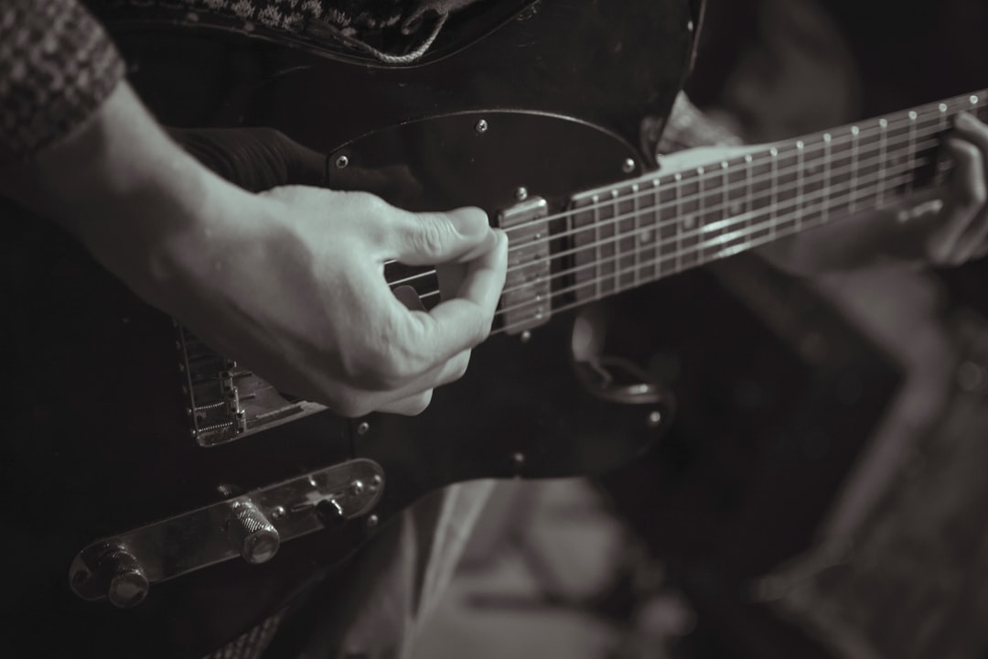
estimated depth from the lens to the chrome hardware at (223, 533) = 0.56 metres
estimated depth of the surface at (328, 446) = 0.59 metres
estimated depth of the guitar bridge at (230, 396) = 0.55 metres
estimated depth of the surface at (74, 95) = 0.44 metres
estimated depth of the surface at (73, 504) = 0.53 metres
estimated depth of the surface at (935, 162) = 0.81 metres
